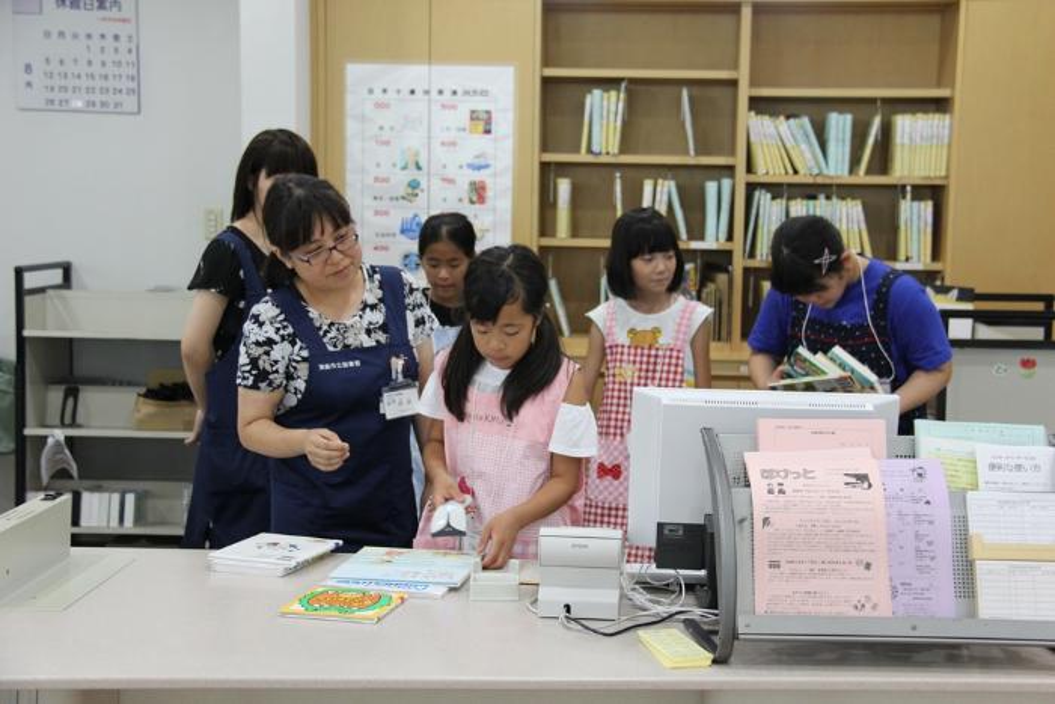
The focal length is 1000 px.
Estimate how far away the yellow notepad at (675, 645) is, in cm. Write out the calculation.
Edges: (637, 632), (712, 663)
Actual size ≈ 12.2 cm
Apparent size = √((712 − 637)² + (663 − 632)²) = 81 px
Depth = focal length × actual size ÷ apparent size = 1000 × 12.2 ÷ 81 = 150.6 cm
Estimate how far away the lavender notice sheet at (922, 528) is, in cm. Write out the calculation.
Edges: (913, 458), (927, 616)
Actual size ≈ 23.9 cm
Apparent size = √((927 − 913)² + (616 − 458)²) = 159 px
Depth = focal length × actual size ÷ apparent size = 1000 × 23.9 ÷ 159 = 150.3 cm
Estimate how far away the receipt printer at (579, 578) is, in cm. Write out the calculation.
Edges: (579, 527), (580, 618)
Actual size ≈ 15.1 cm
Apparent size = √((580 − 579)² + (618 − 527)²) = 91 px
Depth = focal length × actual size ÷ apparent size = 1000 × 15.1 ÷ 91 = 165.9 cm
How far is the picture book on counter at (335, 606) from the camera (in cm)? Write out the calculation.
Edges: (280, 612), (406, 597)
Actual size ≈ 21.0 cm
Apparent size = √((406 − 280)² + (612 − 597)²) = 127 px
Depth = focal length × actual size ÷ apparent size = 1000 × 21.0 ÷ 127 = 165.4 cm
